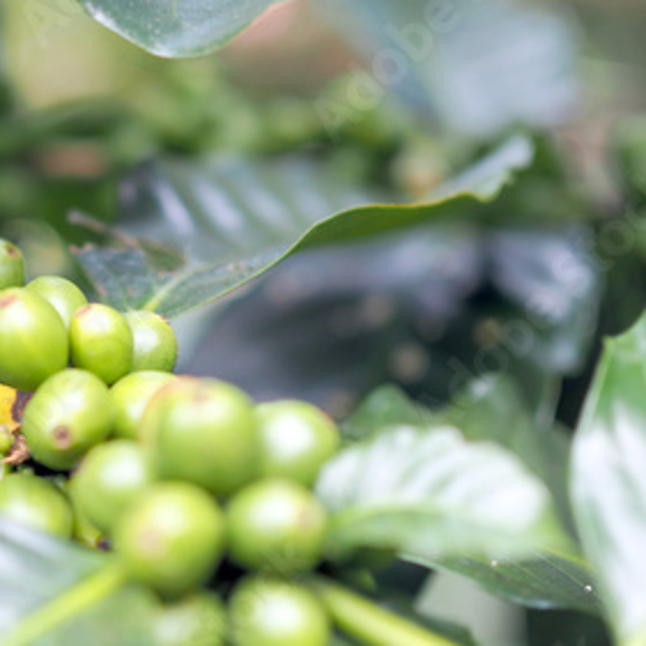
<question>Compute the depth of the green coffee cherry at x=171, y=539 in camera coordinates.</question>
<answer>approx. 17.7 cm</answer>
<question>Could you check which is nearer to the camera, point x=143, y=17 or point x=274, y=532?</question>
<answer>point x=274, y=532</answer>
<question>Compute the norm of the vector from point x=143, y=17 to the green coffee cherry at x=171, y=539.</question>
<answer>approx. 9.7 cm</answer>
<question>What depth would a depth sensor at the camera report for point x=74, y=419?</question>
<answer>approx. 20.0 cm</answer>
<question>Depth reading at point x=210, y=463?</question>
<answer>approx. 18.3 cm</answer>
